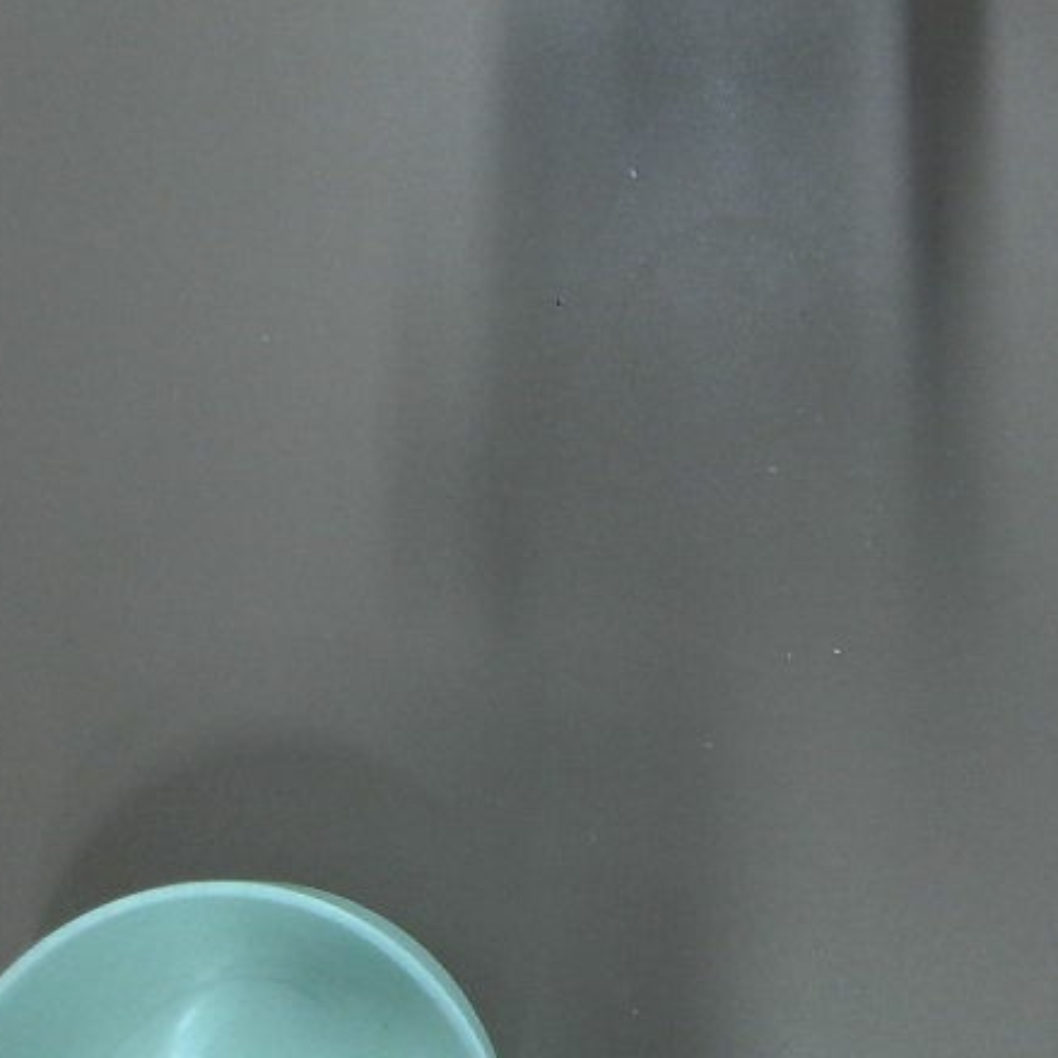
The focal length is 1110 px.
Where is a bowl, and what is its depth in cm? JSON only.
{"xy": [201, 967], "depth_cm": 28.1}
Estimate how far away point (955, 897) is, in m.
0.296
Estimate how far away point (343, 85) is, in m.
0.332
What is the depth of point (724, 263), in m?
0.321
